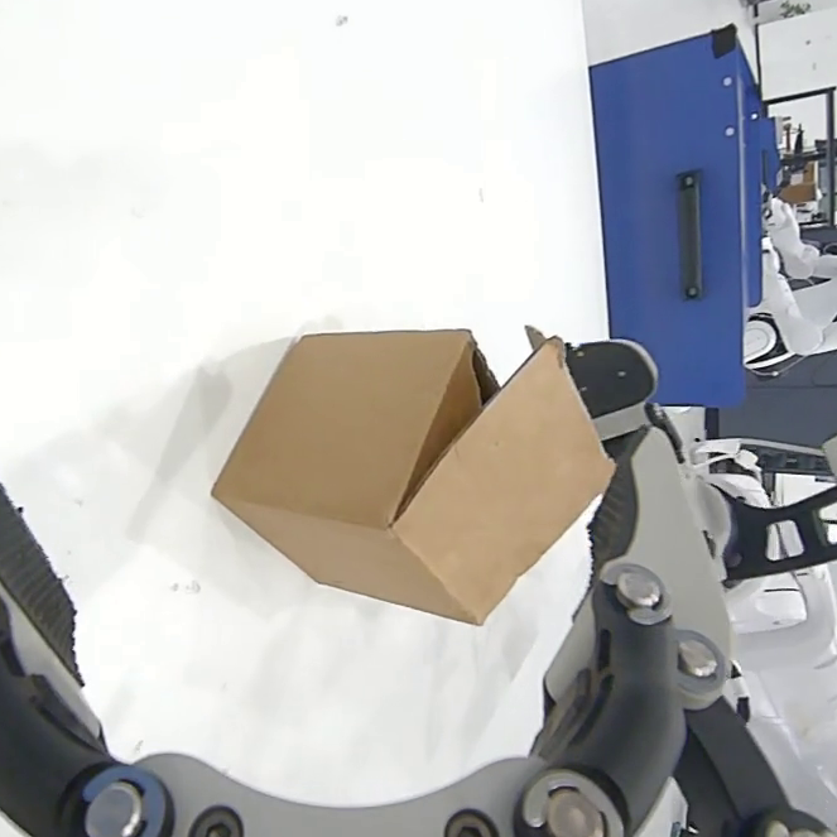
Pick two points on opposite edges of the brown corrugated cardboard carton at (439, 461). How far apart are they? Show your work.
Actual size ~ 12.4 cm
Opposite edges: (275, 373), (566, 529)
Apparent size = sqrt((566 - 275)**2 + (529 - 373)**2) = 330 px
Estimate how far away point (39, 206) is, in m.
0.168
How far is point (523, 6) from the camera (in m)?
0.452
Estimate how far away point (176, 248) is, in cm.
20.7
